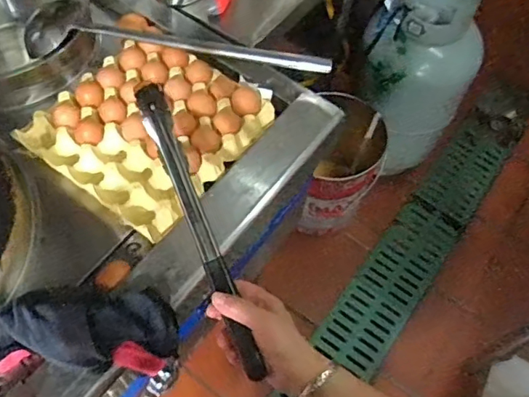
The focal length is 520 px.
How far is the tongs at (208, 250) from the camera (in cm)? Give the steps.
Endpoints: (145, 85), (255, 381)
Physical size: about 33.7 cm
Size in the image = sqrt((255 - 145)^2 + (381 - 85)^2) = 316 px
Depth = focal length * physical size / size in the image = 520 * 33.7 / 316 = 55.5 cm
